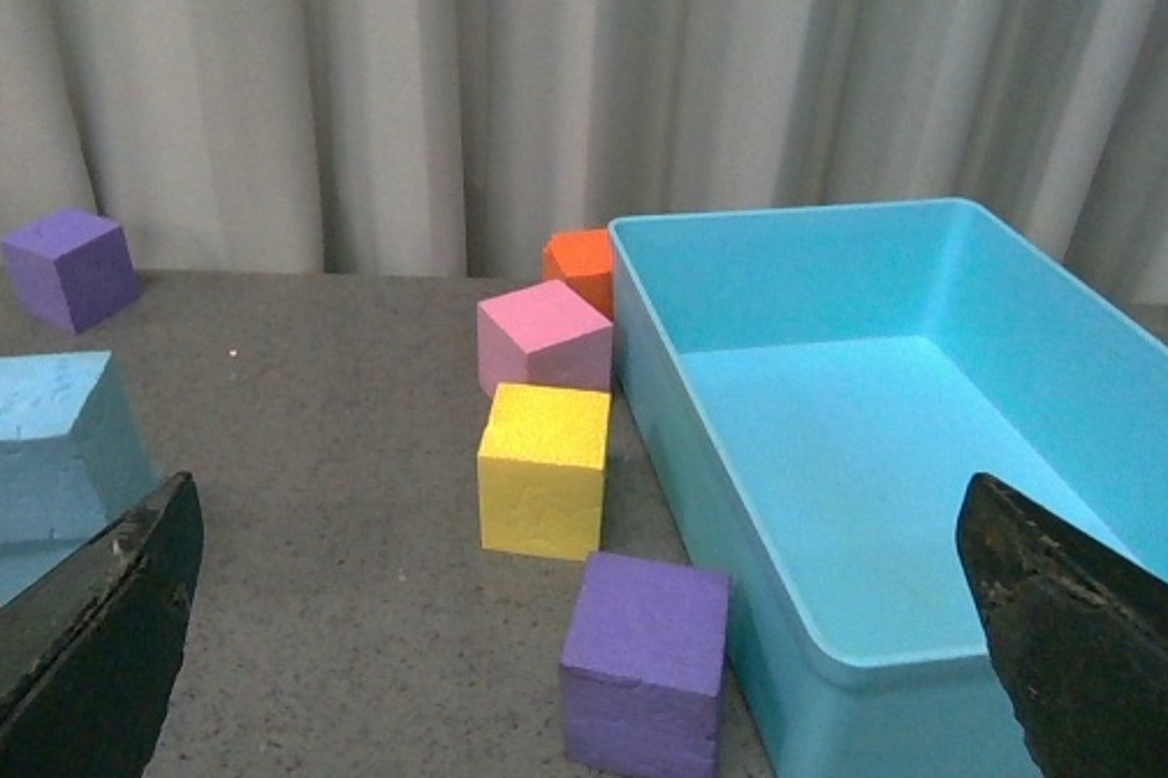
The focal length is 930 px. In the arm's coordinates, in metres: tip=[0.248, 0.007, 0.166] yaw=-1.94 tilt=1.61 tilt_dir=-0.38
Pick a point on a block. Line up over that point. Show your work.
Block: at (647, 637)
Going straight down, the gripper lands: below the image
Gap right in the image ~ 0.047 m
Gap up in the image ~ 0.166 m
Image right, in the arm's axes = (cos(yaw), sin(yaw)) = (cos(-1.94), sin(-1.94)) = (-0.361, -0.933)
Image up, in the arm's axes = (-sin(yaw), cos(yaw)) = (0.933, -0.361)
Move = gap right * image right + gap up * image up = 0.047 * (-0.361, -0.933) + 0.166 * (0.933, -0.361) = (0.138, -0.104) m
Goal = tip + move = (0.248, 0.007) + (0.138, -0.104) = (0.386, -0.097) m
Distance to move = sqrt(0.138**2 + (-0.104)**2) = 0.173 m
Lined up to begin with (within 0.02 m)? 0.173 >= 0.02, so no
